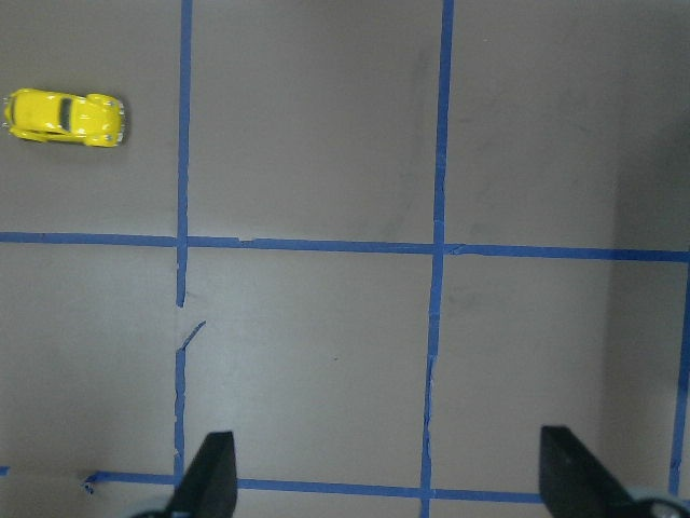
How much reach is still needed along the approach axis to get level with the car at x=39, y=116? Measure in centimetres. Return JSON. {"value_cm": 30.3}
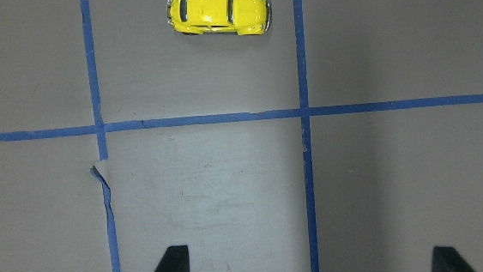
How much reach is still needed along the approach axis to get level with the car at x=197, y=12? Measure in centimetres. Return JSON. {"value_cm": 28.3}
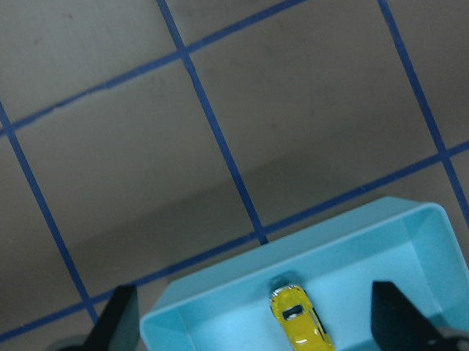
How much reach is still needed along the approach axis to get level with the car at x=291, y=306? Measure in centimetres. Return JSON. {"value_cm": 27.6}
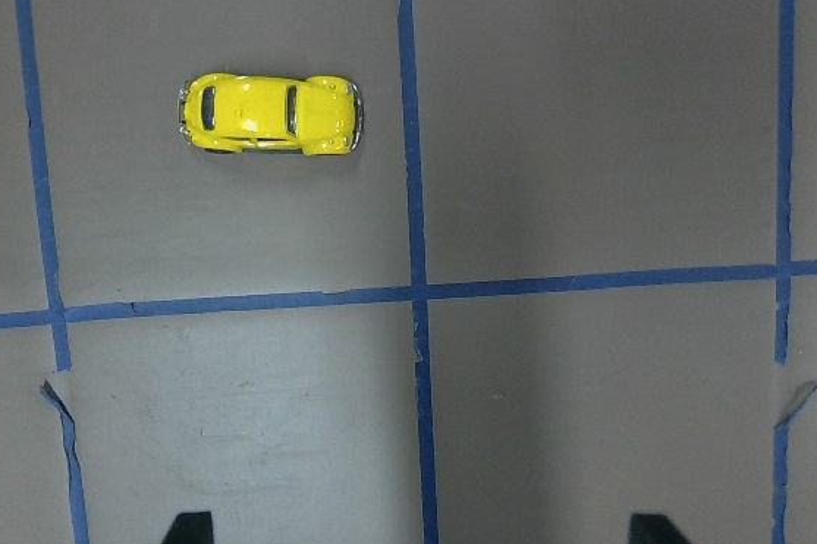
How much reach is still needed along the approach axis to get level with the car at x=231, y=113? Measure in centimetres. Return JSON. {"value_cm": 26.8}
